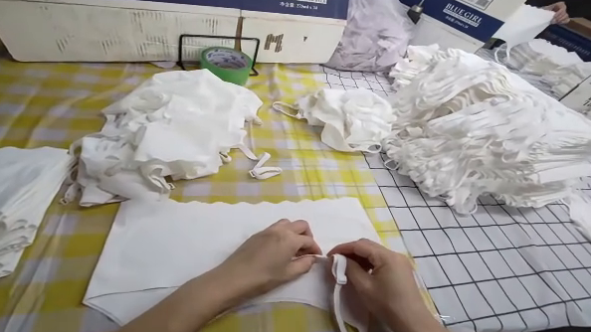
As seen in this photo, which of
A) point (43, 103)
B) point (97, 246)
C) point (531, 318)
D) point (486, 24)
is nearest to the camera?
point (97, 246)

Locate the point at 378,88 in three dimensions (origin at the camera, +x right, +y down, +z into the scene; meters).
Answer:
(0.210, -0.263, 0.762)

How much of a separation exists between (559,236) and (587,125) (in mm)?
260

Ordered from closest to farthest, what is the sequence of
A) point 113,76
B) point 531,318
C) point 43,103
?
point 531,318, point 43,103, point 113,76

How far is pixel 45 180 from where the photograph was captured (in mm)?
339

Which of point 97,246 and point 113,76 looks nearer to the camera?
point 97,246

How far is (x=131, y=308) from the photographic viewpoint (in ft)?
1.033

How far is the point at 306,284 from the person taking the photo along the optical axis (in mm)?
362

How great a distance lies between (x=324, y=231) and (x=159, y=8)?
52.5 centimetres

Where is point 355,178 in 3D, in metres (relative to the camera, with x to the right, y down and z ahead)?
(0.098, 0.025, 0.505)

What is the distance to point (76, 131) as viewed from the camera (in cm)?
44.6

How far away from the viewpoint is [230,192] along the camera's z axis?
43.1 centimetres

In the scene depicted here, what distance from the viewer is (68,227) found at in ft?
1.159

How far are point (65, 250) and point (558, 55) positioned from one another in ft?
5.679

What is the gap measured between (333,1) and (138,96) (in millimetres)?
474

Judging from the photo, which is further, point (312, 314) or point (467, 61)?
point (467, 61)

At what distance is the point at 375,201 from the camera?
0.477m

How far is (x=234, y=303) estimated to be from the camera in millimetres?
292

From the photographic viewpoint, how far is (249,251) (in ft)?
1.034

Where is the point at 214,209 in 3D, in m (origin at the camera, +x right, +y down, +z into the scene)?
(-0.099, 0.070, 0.406)

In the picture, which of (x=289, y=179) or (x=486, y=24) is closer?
(x=289, y=179)

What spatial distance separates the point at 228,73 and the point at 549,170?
23.00 inches

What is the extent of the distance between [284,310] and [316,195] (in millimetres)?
188
